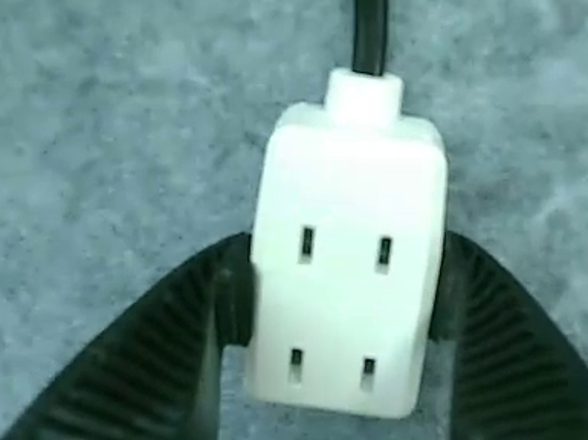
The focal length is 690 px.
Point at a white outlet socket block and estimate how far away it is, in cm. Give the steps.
Position in the image: (350, 202)
Edge pixels: (322, 408), (371, 77)
Apparent span = sqrt((371 - 322)^2 + (408 - 77)^2) = 335 px
True span: about 5.6 cm
Depth = focal length * true span / apparent span = 690 * 5.6 / 335 = 11.5 cm
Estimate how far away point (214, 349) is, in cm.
10.1
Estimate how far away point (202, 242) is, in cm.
13.2
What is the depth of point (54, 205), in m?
0.13
